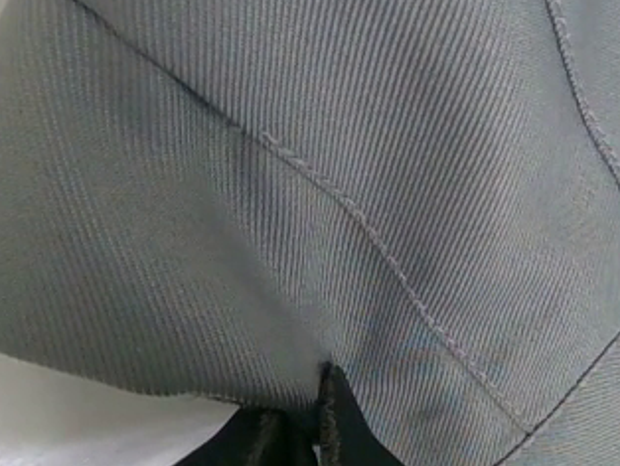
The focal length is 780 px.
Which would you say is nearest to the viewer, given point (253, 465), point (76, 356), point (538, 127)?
point (253, 465)

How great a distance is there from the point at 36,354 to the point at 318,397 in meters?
0.049

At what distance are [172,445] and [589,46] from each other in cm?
10.8

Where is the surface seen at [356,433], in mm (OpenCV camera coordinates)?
(6, 27, 104)

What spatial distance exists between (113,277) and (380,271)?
0.050 metres

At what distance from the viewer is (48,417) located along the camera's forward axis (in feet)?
0.429

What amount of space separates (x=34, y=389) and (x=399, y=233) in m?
0.069

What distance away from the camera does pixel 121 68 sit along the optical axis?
113 mm

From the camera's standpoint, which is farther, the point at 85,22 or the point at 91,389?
the point at 91,389

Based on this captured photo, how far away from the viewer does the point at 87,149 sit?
11.3 cm

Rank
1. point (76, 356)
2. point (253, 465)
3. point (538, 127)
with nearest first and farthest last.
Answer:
point (253, 465) → point (76, 356) → point (538, 127)

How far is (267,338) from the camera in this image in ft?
0.445

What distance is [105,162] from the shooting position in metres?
0.115

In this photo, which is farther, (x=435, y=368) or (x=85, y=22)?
(x=435, y=368)

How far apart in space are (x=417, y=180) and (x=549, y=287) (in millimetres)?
44

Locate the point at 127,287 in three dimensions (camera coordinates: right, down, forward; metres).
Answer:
(-0.028, 0.009, 0.120)

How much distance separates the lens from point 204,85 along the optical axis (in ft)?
0.393

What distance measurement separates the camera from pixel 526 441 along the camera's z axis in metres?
0.177

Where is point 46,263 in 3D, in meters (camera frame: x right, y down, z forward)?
(-0.039, 0.005, 0.116)

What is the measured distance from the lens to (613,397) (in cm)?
18.5

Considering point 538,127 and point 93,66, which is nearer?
point 93,66

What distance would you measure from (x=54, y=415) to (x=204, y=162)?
0.165ft

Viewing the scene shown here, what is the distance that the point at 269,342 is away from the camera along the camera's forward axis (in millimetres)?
136
